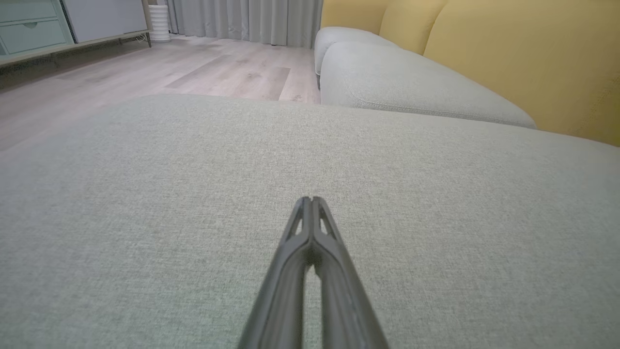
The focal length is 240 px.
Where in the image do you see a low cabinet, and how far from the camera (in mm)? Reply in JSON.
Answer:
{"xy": [58, 24], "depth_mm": 1411}

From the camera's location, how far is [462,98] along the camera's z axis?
63.4cm

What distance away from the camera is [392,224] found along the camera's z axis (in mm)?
188

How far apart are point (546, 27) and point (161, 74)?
2089 millimetres

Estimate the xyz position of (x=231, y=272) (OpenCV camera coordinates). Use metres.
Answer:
(-0.050, 0.055, 0.149)

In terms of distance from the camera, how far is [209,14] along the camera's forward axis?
3.100 m

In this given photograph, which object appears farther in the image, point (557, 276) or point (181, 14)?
point (181, 14)

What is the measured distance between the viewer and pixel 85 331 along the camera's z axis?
11.7cm

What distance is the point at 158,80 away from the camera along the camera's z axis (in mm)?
1582

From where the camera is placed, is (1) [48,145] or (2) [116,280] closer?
(2) [116,280]

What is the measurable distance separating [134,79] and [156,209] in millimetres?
1876

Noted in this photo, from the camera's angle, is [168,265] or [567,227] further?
[567,227]

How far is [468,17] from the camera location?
1053mm

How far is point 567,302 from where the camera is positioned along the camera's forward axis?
15.2cm

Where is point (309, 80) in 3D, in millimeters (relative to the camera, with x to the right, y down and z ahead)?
(2, -876, 1959)

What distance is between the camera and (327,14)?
7.978ft

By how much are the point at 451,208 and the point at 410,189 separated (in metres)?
0.038

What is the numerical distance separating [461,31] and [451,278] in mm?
1392
